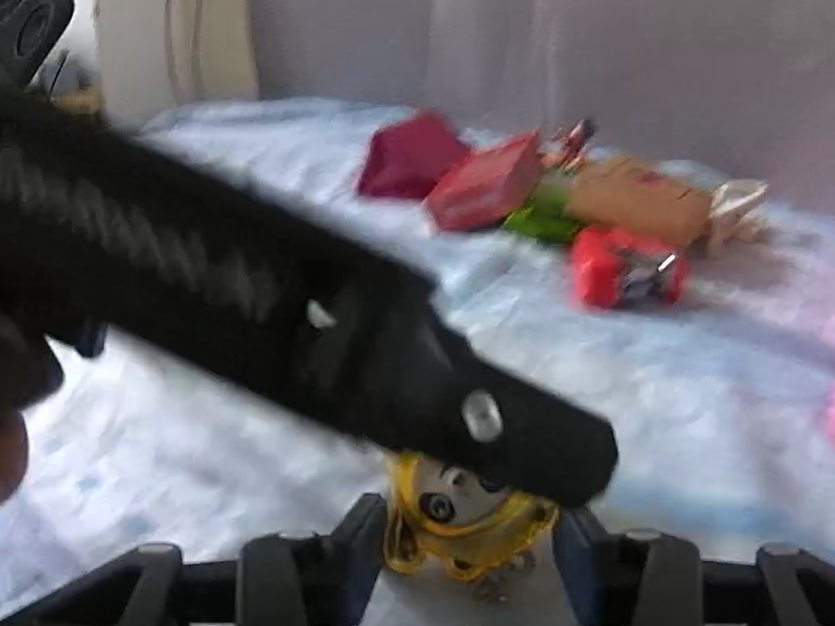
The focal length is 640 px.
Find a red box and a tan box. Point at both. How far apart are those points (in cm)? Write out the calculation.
Red box: at (492, 180), depth ≈ 34.2 cm
Tan box: at (621, 192), depth ≈ 31.2 cm
Gap in the image plane ≈ 6.6 cm
Depth gap = 34.2 - 31.2 = 3.0 cm
Total distance = √(gap in the image plane² + depth gap²) = √(6.6² + 3.0²) = 7.2 cm
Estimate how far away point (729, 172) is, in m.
0.47
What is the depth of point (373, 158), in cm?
41.0
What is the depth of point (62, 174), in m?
0.05
